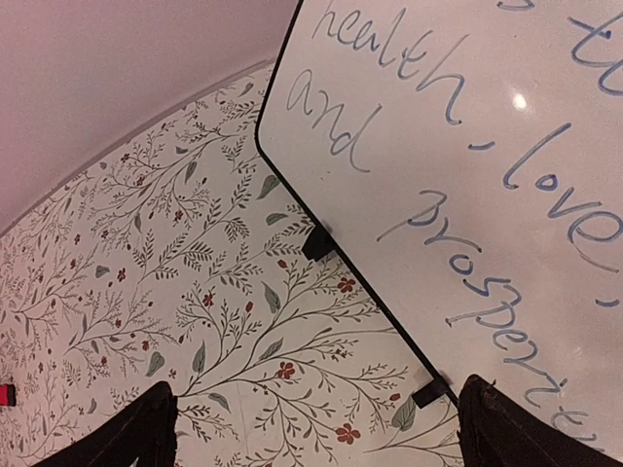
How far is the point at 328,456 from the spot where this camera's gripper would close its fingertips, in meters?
0.19

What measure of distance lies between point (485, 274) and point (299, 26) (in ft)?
0.81

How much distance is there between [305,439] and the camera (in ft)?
0.79

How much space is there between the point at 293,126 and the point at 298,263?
12.2 centimetres

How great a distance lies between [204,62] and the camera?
1.373 ft

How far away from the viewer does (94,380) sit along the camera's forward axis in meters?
0.32

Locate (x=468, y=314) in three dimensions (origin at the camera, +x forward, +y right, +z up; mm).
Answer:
(183, 95, -50)

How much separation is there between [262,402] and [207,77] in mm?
432

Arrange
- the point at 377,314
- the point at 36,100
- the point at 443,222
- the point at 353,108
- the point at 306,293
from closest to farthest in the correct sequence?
1. the point at 443,222
2. the point at 353,108
3. the point at 377,314
4. the point at 306,293
5. the point at 36,100

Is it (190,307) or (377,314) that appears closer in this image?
(377,314)

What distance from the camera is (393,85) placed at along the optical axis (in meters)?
0.20

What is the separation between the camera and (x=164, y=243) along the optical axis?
1.174 feet

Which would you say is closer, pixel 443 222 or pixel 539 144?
pixel 539 144

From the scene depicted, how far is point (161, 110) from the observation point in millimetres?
460

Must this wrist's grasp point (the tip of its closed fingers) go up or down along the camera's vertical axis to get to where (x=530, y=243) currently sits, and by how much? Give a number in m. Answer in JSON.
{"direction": "up", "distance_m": 0.046}

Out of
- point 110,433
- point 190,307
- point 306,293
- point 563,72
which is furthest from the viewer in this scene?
point 190,307

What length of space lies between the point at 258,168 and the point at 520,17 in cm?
28.8

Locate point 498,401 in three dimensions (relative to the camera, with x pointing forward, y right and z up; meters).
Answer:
(0.071, 0.049, -0.045)

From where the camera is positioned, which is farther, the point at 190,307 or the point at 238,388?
the point at 190,307

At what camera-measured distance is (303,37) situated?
253mm

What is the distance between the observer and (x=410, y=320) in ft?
0.72

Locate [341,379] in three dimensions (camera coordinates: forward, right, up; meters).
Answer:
(0.251, 0.023, -0.120)

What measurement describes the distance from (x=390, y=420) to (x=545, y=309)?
14.9 cm

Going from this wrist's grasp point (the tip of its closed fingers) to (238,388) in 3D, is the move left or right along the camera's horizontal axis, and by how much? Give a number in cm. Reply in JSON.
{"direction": "left", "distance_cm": 6.8}

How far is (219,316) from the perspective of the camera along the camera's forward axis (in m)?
0.30

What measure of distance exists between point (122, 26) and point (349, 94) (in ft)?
1.11

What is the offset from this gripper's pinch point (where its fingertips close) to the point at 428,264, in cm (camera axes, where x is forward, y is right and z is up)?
(10.8, 7.2, 3.2)
